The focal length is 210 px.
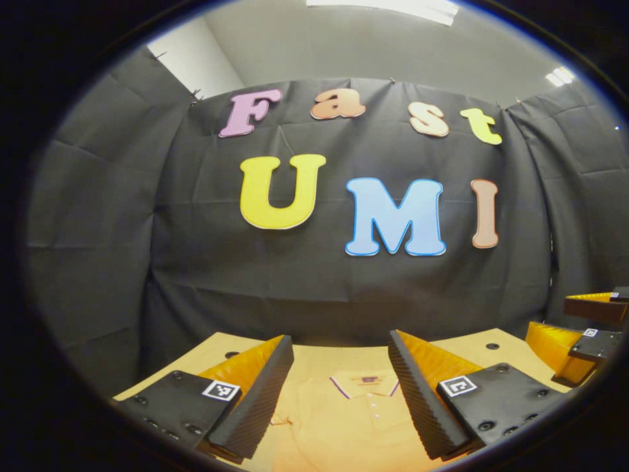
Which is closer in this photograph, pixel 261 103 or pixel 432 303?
pixel 432 303

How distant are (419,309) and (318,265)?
42.2cm

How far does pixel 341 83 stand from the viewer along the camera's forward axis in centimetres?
94.6

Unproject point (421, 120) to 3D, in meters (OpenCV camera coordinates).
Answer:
(0.508, -0.665, 0.793)

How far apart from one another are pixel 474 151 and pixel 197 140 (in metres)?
1.48

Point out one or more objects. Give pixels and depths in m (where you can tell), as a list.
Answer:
- shirt [344,419]
- table [217,349]: 0.565 m

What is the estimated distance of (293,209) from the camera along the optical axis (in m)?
0.82

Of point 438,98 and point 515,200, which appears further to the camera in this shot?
point 438,98

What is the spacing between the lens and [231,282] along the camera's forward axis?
776mm

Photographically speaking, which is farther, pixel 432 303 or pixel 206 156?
pixel 206 156

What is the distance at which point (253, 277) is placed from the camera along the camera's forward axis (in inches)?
30.31

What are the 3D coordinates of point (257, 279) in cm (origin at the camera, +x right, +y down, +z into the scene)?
(-22.2, 18.6, 76.7)

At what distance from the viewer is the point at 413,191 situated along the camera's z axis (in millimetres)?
736

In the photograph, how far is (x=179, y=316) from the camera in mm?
779

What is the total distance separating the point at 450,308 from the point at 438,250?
0.870 ft

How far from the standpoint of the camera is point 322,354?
58.7 centimetres

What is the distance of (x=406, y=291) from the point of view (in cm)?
67.4

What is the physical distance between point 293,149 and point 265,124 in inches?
10.40
